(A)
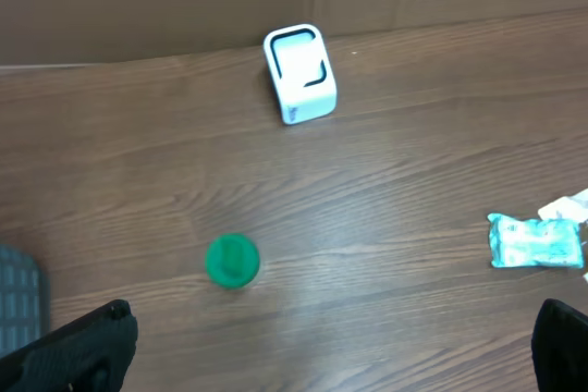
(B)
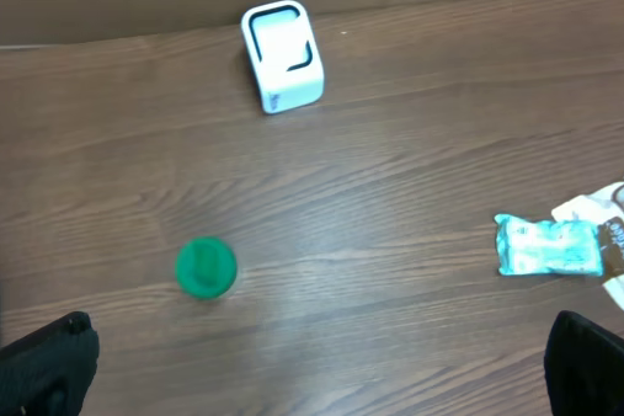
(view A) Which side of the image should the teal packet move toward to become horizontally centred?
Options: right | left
left
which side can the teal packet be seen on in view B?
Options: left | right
right
